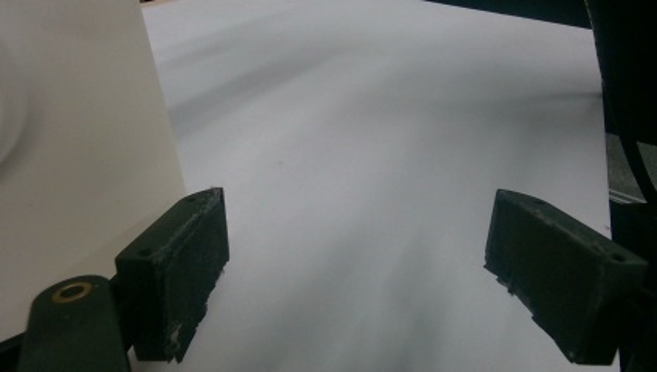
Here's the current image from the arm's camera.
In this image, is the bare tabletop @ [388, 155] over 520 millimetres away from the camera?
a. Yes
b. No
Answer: b
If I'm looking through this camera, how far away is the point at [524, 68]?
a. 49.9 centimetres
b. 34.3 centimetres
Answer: b
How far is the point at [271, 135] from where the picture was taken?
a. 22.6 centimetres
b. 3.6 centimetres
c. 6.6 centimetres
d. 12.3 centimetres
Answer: a
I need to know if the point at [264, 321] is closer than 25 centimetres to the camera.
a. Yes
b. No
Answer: a
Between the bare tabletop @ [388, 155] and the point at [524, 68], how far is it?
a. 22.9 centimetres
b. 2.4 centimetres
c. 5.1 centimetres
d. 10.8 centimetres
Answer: a
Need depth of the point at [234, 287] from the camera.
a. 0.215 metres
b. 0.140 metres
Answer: b
